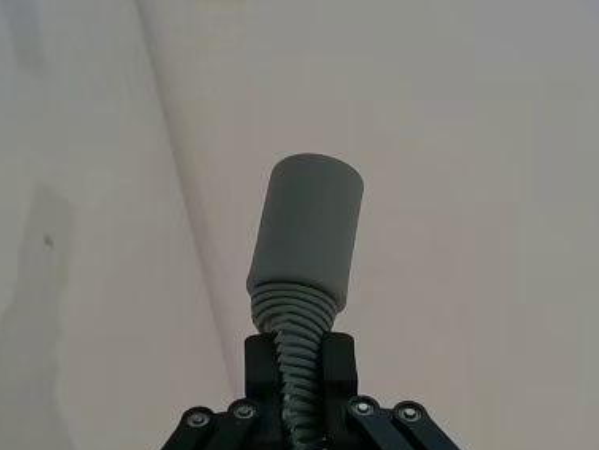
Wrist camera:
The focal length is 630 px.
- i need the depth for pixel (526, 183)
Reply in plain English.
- Seen from the camera, pixel (526, 183) lies at a depth of 39.7 cm.
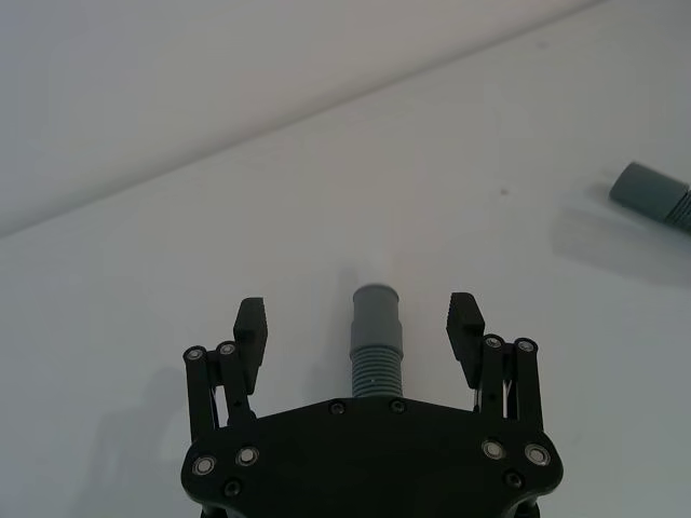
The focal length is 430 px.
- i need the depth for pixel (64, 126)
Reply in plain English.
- Seen from the camera, pixel (64, 126) lies at a depth of 24.7 cm.
